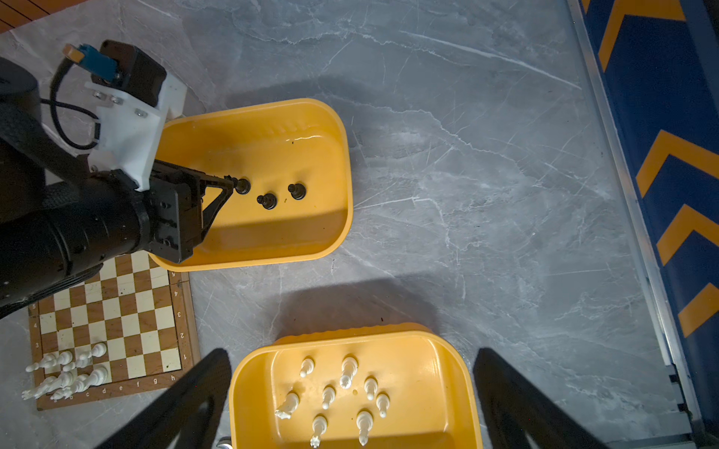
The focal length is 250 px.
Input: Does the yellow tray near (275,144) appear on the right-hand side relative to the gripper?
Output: nope
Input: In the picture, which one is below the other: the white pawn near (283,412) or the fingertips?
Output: In the picture, the white pawn near (283,412) is below the fingertips.
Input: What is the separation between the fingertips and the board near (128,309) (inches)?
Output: Something like 15.3 inches.
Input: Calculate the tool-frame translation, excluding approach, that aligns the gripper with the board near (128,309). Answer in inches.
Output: It's 11.6 inches left and 6.6 inches down in the gripper's frame.
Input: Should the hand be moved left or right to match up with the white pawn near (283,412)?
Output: I'd say left.
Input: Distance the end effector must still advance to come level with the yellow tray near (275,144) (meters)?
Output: Roughly 0.285 meters ahead of the tips.
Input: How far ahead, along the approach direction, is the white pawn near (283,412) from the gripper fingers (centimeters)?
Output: About 10.3 centimeters.
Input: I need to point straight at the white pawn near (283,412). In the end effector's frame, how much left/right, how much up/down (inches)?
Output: Shift 3.0 inches left and 9.0 inches down.
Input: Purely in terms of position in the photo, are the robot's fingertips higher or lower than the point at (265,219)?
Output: In the photo, the robot's fingertips appear lower than the point at (265,219).
